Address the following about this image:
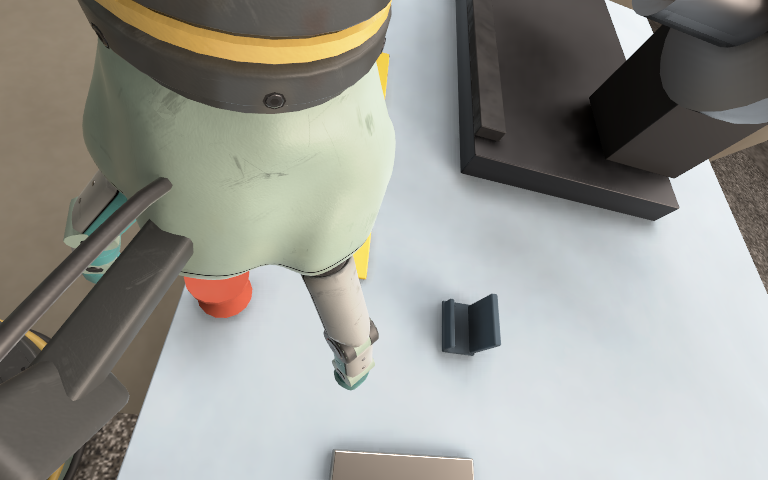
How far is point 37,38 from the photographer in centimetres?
129.7

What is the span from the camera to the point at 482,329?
382mm

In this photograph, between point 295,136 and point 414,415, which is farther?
point 414,415

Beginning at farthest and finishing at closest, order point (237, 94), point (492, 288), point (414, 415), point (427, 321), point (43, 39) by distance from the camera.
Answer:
1. point (43, 39)
2. point (492, 288)
3. point (427, 321)
4. point (414, 415)
5. point (237, 94)

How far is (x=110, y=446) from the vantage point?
87.7cm

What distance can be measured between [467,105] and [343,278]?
19.56 inches

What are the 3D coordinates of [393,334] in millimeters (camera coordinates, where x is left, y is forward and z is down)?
(-11, 391, 105)

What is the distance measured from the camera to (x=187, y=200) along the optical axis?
78mm

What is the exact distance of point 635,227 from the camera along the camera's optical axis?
1.893 feet

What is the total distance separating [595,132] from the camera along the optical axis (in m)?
0.582

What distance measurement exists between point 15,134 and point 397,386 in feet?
4.937

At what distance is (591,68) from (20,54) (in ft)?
5.968

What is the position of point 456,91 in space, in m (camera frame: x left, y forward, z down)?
(-0.124, 0.600, -0.254)

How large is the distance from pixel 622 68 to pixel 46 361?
0.724 meters

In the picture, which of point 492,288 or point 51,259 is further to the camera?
point 51,259

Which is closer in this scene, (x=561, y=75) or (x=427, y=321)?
(x=427, y=321)

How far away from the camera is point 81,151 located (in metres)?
1.165

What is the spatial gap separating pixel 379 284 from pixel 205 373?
0.196 m

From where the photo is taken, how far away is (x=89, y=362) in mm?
71

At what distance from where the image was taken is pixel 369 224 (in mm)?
109

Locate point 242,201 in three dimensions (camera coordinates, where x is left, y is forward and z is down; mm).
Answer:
(32, 81, -9)

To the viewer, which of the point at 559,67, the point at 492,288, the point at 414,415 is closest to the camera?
the point at 414,415

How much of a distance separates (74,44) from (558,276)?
1824 mm
